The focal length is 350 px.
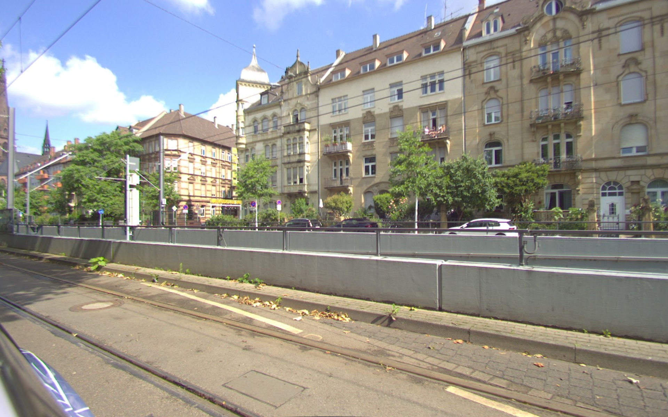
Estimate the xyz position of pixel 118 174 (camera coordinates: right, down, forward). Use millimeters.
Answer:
(-36463, -5466, 60304)

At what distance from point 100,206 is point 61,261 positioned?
4529 cm

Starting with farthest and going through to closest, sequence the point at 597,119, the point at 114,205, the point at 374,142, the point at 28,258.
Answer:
the point at 114,205 → the point at 374,142 → the point at 597,119 → the point at 28,258

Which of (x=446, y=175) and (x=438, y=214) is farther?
(x=438, y=214)

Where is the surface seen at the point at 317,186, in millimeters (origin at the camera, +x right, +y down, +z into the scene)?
(-1280, -2387, 39829)

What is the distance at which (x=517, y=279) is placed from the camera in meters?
11.2

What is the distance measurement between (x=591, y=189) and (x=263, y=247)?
23.7 meters

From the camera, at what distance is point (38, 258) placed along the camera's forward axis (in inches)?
526

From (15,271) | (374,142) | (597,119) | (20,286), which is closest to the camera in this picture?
(20,286)

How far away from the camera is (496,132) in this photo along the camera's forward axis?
95.5 ft

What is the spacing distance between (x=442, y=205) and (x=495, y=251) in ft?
47.7

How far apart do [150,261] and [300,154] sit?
32330 mm

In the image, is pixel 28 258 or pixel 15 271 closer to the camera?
pixel 15 271

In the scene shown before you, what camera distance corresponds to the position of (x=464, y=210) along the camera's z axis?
29392mm

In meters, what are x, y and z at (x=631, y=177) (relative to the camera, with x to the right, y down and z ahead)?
(20.91, -1.99, 24.00)

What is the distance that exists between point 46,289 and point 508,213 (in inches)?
1162

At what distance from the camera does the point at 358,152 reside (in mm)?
36853

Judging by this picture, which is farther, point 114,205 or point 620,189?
point 114,205

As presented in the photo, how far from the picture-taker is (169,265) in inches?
338

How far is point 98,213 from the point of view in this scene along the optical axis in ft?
203

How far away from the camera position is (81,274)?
10003mm

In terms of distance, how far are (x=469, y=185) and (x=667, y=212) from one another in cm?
1288

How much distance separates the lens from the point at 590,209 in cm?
2056
